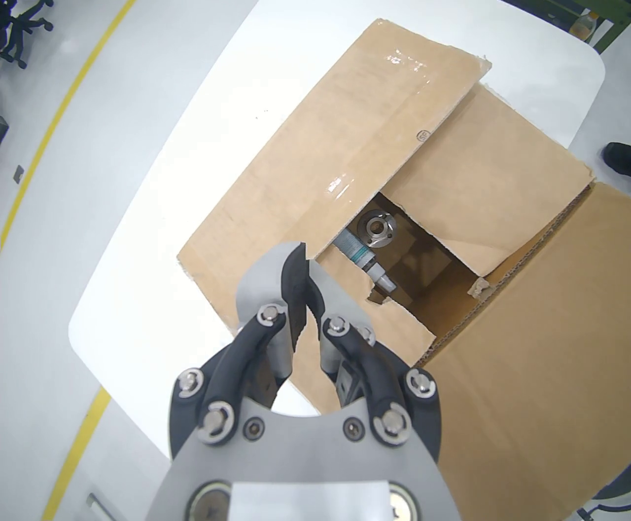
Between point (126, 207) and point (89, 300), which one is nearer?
point (89, 300)

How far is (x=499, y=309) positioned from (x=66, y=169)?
2.120 metres

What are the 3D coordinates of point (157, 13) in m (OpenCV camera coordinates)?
(-0.923, -1.547, 1.303)

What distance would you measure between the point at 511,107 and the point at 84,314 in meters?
0.752

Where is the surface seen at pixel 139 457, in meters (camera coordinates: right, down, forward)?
(-0.875, 1.015, 1.143)

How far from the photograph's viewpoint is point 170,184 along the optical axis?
44.3 cm

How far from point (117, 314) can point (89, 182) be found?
4.483ft

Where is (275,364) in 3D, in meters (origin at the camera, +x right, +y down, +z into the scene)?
(-0.012, 0.038, 0.088)

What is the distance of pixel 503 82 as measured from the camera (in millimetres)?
329

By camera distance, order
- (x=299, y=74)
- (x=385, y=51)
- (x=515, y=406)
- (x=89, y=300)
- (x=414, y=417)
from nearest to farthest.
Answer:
(x=414, y=417) < (x=515, y=406) < (x=385, y=51) < (x=299, y=74) < (x=89, y=300)

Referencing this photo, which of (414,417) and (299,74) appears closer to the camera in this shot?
(414,417)

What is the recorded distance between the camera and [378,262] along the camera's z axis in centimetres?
35.2

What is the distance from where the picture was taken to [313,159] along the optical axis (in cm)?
20.7

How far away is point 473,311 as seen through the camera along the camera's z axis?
187 mm

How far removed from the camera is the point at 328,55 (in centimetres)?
38.8

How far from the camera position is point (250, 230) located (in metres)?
0.216

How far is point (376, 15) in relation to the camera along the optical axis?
1.227 feet

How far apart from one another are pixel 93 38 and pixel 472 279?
255.3 cm

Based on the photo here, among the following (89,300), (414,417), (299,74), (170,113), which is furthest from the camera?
(170,113)

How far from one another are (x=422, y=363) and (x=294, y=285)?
155 millimetres

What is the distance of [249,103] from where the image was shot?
41.5cm

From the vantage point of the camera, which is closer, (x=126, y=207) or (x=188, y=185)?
(x=188, y=185)

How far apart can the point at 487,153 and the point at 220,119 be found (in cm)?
42.7
